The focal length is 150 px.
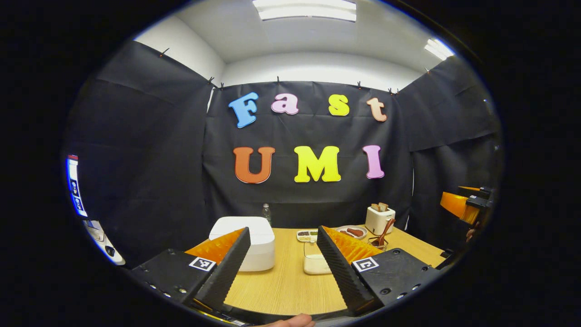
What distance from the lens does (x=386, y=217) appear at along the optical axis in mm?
605

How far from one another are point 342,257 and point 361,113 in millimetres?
1232

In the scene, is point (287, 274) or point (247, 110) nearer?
point (287, 274)

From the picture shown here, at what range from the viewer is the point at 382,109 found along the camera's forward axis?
1.000m

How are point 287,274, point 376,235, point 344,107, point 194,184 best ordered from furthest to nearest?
point 344,107 → point 194,184 → point 376,235 → point 287,274

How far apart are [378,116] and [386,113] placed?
0.372ft

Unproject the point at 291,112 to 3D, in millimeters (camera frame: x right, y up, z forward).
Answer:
(13, 474, 1084)

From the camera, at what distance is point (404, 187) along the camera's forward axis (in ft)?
2.918

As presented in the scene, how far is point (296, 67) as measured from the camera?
1.505 metres

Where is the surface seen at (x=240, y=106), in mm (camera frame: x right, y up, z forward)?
(-417, 563, 1090)

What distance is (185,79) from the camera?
70.3cm

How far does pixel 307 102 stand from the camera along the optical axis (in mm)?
1096

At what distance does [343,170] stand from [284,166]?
431 mm

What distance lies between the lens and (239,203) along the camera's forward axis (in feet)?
3.207

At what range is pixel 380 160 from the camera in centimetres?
94.7

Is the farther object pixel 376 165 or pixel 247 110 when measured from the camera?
pixel 247 110

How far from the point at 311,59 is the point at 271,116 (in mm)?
1384

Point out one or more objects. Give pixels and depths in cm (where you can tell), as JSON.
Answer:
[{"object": "small dish tray", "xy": [307, 235], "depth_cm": 73.5}, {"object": "wooden table", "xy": [281, 290]}, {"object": "white toaster", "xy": [379, 219], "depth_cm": 62.9}, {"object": "water bottle", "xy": [266, 212]}, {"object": "white rice cooker", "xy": [258, 245], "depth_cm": 37.1}, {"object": "wire chopstick holder", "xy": [377, 243]}]
